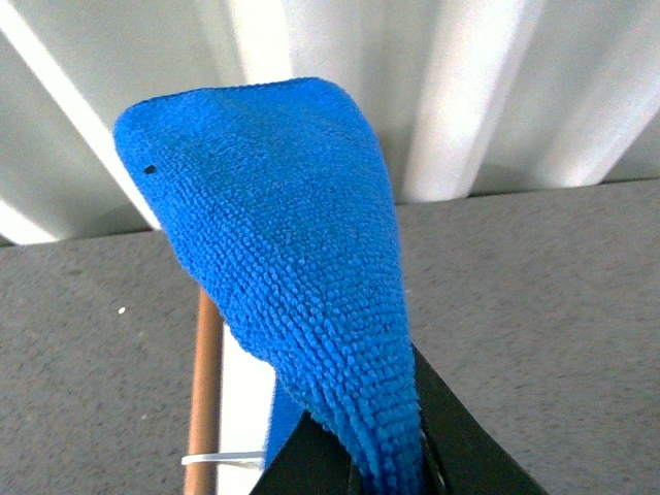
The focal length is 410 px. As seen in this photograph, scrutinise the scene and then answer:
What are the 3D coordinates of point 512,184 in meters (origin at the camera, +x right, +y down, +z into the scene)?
(0.212, -0.082, 0.478)

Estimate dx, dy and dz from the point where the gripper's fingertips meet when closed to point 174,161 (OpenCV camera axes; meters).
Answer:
(-0.052, -0.047, 0.014)

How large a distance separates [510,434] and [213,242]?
1.063 feet

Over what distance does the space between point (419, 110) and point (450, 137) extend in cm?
3.7

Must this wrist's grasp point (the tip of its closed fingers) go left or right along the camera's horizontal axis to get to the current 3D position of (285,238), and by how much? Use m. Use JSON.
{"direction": "left", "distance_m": 0.018}

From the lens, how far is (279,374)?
0.073 metres

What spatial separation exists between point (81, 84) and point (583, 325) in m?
0.450

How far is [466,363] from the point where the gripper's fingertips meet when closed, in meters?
0.288

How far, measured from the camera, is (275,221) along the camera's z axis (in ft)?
0.302

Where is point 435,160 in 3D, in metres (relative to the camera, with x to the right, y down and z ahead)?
(0.104, -0.092, 0.402)

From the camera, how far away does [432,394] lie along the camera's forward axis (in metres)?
0.074

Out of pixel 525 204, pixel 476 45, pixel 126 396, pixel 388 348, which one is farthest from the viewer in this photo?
pixel 525 204

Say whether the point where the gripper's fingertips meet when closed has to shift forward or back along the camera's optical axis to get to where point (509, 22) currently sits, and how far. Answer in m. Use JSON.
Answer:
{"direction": "forward", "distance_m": 0.176}

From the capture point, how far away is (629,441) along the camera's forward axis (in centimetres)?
31.9

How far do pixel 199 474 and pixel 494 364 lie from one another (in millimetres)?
262

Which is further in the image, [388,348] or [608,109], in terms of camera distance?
[608,109]

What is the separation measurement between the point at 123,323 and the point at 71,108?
197 millimetres

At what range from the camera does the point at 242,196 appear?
10.0 centimetres

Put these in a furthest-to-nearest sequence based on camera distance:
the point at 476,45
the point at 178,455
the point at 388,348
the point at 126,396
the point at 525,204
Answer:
the point at 525,204
the point at 126,396
the point at 178,455
the point at 476,45
the point at 388,348

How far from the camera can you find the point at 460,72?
31.7 cm

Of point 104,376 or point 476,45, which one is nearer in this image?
point 476,45

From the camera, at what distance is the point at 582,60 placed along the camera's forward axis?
356mm

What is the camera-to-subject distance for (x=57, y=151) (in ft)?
1.302

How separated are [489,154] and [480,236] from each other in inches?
3.32

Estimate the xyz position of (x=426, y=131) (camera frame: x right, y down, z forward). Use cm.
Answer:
(8.9, -11.3, 38.0)

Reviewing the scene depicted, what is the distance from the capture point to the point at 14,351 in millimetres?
382
